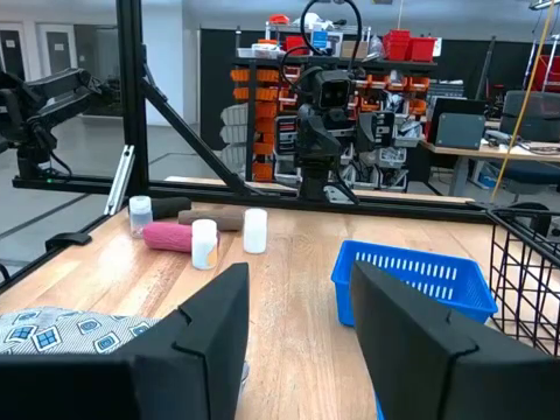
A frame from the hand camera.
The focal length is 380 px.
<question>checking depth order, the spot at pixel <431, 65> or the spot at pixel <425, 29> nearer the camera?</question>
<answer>spot at pixel <431, 65></answer>
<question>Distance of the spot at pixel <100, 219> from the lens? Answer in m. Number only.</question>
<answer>0.65</answer>
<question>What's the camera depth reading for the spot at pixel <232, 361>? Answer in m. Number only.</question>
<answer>0.08</answer>
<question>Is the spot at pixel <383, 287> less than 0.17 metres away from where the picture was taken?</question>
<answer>Yes.</answer>
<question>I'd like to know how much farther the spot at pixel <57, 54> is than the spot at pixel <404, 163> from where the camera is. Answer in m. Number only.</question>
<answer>1.88</answer>
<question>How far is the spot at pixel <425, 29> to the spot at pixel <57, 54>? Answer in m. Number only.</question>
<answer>4.07</answer>
